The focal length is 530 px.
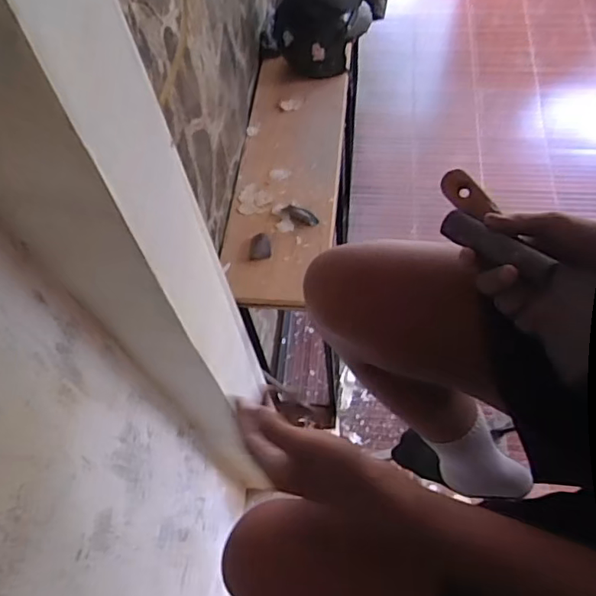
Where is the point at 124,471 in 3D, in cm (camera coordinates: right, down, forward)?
(-32.3, 32.1, 99.2)

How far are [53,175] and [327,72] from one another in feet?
4.855

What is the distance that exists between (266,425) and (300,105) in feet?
5.082

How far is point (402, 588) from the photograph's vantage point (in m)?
0.395

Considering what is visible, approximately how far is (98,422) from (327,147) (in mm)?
1141

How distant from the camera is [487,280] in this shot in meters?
0.447

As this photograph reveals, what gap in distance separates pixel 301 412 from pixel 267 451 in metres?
2.027

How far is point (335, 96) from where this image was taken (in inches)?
70.35

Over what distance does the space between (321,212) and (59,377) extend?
0.922 meters

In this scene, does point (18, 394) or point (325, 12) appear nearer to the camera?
point (18, 394)

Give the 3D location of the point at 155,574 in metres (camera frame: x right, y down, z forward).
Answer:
(-0.330, 0.639, 1.235)

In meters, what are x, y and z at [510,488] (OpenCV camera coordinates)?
(0.299, 0.269, 0.754)

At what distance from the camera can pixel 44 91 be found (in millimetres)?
440

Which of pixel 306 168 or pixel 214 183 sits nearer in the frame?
pixel 214 183

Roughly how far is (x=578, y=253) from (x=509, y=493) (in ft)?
1.489

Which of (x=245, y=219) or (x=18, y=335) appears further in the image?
(x=245, y=219)

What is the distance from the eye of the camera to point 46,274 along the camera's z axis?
27.57 inches

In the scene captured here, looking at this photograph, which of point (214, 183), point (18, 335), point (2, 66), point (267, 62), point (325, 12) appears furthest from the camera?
point (267, 62)

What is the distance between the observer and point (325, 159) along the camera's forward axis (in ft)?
5.450

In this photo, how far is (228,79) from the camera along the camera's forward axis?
1.443 m

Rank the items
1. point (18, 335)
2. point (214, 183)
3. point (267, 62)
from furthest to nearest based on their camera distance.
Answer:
point (267, 62) → point (214, 183) → point (18, 335)

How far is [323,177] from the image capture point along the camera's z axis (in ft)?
5.265

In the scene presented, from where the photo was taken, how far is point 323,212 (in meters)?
1.499
